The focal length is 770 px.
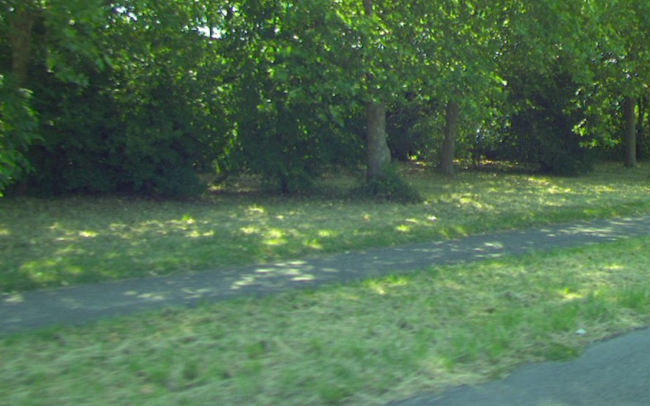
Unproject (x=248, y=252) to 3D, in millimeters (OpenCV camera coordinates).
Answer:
(-1098, 669, 11240)

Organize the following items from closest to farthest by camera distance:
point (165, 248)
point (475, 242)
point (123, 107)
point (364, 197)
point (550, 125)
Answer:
1. point (165, 248)
2. point (475, 242)
3. point (123, 107)
4. point (364, 197)
5. point (550, 125)

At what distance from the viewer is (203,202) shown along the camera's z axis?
738 inches

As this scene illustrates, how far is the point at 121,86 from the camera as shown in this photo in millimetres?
15423

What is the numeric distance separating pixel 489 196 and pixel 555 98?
522 inches

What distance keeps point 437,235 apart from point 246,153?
868 cm

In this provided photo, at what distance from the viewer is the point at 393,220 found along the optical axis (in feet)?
48.4

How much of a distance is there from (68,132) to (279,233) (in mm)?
6588

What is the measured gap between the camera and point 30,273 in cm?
944

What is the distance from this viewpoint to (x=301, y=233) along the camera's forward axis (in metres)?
13.1

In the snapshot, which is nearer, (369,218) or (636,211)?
(369,218)

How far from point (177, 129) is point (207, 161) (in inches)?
70.0

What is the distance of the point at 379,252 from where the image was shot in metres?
11.7

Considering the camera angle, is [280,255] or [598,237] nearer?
[280,255]

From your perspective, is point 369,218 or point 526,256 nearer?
point 526,256

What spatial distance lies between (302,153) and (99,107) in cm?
566

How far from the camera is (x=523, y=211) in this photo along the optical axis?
55.0ft

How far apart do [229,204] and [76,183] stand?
3.53m

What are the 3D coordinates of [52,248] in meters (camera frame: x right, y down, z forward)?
(-4.04, 0.64, 11.65)

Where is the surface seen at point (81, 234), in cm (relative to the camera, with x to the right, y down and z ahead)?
(-404, 49, 1299)

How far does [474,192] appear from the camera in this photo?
21120 mm

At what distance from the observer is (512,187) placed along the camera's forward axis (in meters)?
24.0

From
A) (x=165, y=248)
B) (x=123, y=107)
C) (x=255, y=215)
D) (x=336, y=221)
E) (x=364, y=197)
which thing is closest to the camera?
(x=165, y=248)
